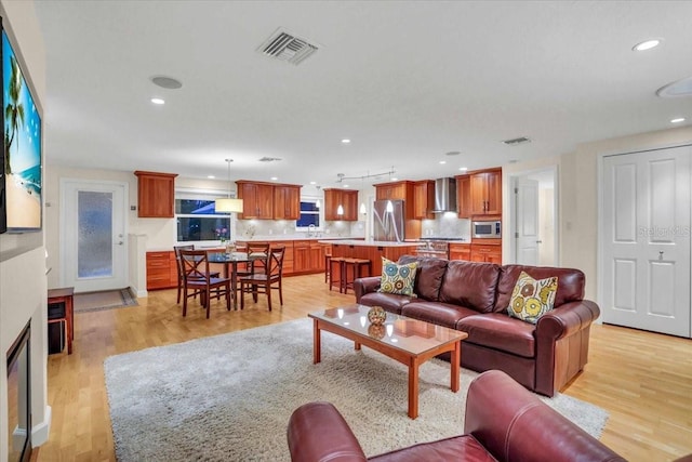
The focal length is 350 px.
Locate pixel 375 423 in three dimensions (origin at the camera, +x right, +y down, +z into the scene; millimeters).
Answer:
(189, 1225, 2197)

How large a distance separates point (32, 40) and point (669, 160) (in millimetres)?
5796

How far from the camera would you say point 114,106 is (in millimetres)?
3172

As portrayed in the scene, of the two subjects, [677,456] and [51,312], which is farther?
[51,312]

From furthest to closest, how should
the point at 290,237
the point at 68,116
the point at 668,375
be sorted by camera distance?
the point at 290,237, the point at 68,116, the point at 668,375

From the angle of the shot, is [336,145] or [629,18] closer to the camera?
[629,18]

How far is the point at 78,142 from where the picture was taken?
4.44 m

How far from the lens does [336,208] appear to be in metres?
10.1

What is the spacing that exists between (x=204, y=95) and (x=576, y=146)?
4747mm

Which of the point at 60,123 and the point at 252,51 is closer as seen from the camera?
the point at 252,51

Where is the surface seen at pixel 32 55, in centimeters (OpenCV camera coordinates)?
(-160, -89, 176)

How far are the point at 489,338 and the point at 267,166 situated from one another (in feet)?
15.6

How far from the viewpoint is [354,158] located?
563cm

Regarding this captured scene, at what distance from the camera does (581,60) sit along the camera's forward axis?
7.72ft

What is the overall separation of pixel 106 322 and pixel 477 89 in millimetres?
5085

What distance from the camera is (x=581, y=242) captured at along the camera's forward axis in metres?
4.73

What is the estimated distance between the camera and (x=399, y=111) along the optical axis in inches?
133

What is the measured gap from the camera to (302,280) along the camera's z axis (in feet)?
25.9

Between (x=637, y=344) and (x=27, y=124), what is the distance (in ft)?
17.3

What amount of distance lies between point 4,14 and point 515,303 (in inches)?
137

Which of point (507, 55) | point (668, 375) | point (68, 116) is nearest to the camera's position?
point (507, 55)

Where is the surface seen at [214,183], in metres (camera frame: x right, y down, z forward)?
(-2.99, -1.08, 7.85)

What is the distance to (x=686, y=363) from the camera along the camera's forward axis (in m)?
3.21
